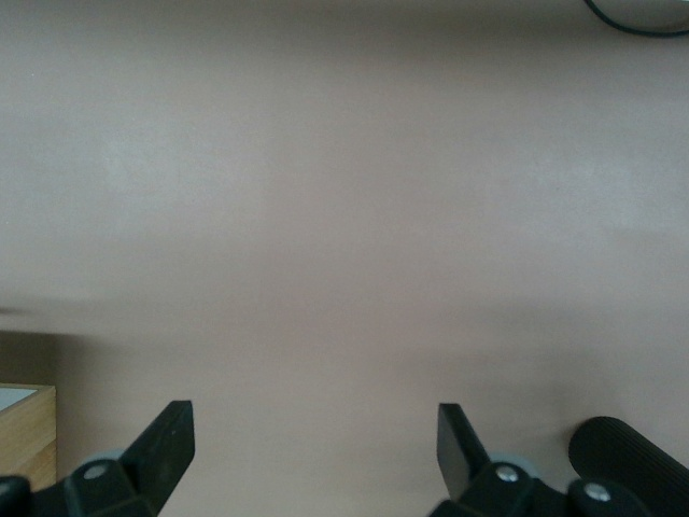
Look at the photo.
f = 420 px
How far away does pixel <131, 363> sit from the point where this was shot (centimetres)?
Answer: 55.1 centimetres.
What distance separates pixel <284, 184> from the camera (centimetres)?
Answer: The camera is 52.8 centimetres from pixel <284, 184>.
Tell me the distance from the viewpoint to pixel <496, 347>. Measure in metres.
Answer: Estimated at 0.550 metres.
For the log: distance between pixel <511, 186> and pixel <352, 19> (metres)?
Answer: My estimate is 0.287 metres.
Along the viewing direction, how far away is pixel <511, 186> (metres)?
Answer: Its depth is about 0.529 metres.
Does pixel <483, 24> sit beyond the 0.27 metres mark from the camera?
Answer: yes
